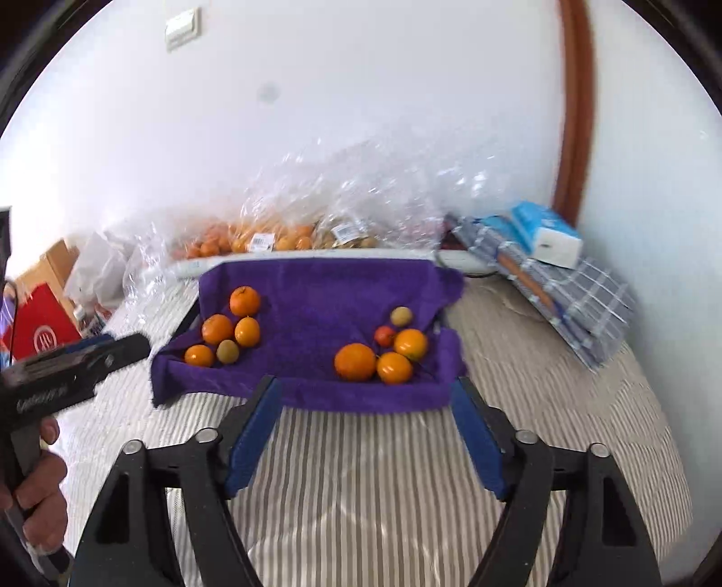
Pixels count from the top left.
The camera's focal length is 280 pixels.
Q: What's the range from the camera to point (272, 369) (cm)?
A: Its depth is about 28.6 cm.
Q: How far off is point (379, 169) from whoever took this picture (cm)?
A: I'd say 42.8 cm.
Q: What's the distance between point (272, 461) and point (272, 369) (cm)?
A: About 10.3 cm apart.
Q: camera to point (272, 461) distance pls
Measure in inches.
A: About 8.4 in.
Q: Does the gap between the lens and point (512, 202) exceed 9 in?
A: yes
